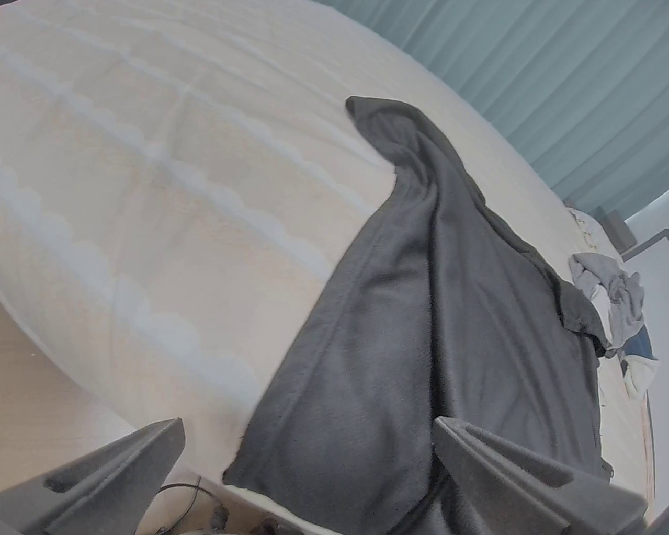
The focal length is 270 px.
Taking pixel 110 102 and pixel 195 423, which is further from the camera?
pixel 110 102

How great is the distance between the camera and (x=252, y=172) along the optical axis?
0.167m

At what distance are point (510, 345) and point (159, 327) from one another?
0.854 ft

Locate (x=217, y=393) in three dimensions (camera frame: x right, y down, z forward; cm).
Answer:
(-4.7, 5.1, 9.7)

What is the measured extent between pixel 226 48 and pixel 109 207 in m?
0.267

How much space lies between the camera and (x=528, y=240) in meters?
0.407

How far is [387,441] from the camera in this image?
11.5 centimetres

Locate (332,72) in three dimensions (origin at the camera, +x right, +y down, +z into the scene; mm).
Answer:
(3, -284, 351)

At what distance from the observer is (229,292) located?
119 mm

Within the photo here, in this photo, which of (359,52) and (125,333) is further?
(359,52)

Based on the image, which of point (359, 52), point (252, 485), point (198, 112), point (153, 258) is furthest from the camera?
point (359, 52)

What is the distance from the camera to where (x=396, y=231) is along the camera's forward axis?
7.70 inches

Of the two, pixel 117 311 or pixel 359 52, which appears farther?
pixel 359 52

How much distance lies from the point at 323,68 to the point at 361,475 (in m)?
0.450

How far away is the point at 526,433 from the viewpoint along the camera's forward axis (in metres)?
0.173

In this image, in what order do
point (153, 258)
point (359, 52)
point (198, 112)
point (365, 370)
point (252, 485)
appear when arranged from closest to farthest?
point (252, 485) < point (153, 258) < point (365, 370) < point (198, 112) < point (359, 52)

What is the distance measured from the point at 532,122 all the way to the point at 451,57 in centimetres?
54.4

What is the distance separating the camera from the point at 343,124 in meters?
0.266

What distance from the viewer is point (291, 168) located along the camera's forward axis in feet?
0.614

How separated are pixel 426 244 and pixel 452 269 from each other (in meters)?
0.028

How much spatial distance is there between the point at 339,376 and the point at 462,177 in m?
0.288

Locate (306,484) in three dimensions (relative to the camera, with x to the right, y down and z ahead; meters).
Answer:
(-0.010, 0.089, 0.091)

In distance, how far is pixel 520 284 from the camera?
0.913 ft
